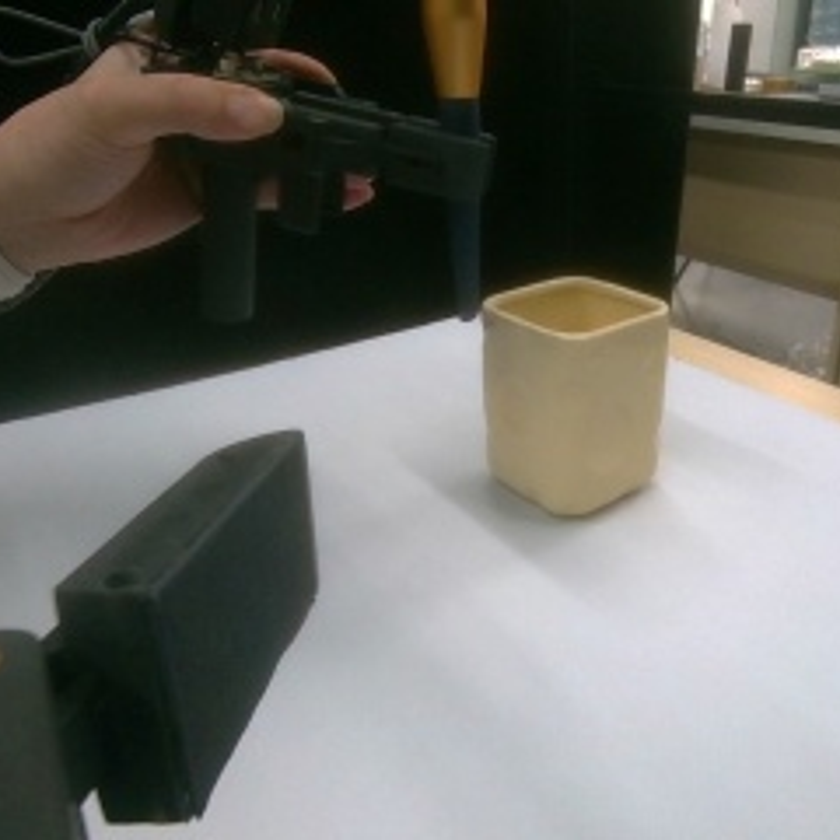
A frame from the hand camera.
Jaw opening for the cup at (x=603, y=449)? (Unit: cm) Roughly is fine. Best guess: 10 centimeters.
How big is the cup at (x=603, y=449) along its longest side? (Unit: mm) 139 millimeters end to end.
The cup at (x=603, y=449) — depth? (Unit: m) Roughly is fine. About 0.40 meters from the camera.
